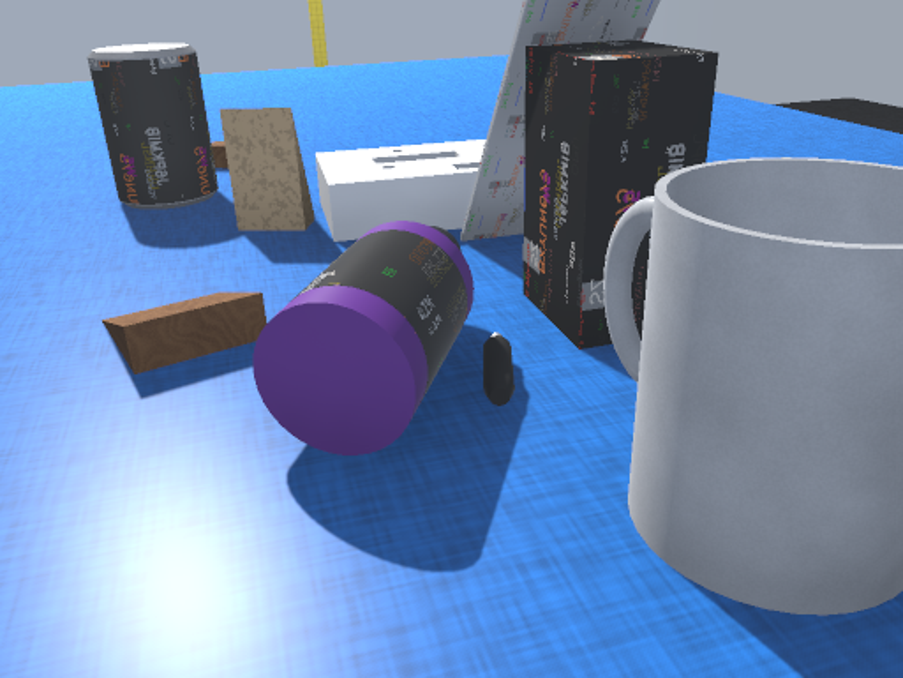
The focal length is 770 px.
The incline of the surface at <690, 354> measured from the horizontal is 90 deg.
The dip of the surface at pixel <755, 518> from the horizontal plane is 90 deg.
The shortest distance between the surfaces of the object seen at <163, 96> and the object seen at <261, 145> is 6cm.
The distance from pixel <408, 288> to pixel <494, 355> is 6cm.
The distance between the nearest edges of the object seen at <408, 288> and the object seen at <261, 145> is 16cm.
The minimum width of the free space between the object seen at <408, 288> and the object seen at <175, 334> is 4cm.
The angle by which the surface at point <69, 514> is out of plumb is 90 deg.
